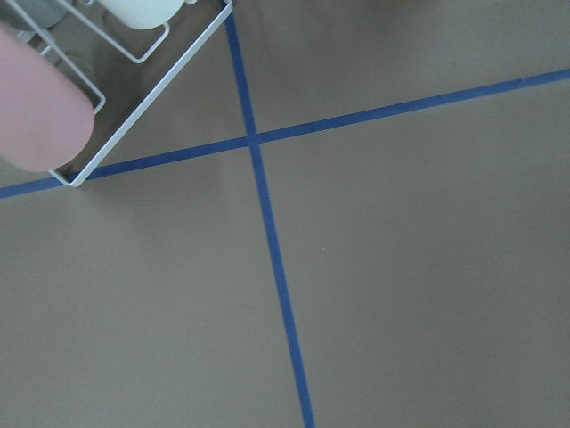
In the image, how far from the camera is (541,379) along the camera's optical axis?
418mm

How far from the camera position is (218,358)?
38.6 cm

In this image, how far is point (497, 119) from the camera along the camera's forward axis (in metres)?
0.428

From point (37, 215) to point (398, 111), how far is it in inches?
14.08

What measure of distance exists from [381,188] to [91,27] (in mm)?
316

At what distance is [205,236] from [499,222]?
0.296m

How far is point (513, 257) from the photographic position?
422mm

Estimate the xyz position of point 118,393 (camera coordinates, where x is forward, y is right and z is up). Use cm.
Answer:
(37.5, -15.1, -16.0)

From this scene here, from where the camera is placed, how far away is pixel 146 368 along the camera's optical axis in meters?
0.379

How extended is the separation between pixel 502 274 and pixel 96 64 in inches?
17.55

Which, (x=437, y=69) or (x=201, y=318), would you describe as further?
(x=437, y=69)

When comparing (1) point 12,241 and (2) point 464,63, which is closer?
(1) point 12,241

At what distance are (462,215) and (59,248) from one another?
38.9 centimetres

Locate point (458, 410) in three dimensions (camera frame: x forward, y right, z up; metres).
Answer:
(0.408, 0.170, -0.191)

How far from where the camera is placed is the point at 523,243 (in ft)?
1.390

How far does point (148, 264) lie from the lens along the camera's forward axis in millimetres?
384

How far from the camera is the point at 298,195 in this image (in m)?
0.403

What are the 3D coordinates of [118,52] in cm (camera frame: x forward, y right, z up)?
(39.1, -15.7, 15.5)

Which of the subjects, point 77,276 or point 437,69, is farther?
point 437,69

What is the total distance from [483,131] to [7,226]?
46.8 centimetres

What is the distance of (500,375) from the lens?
0.414m
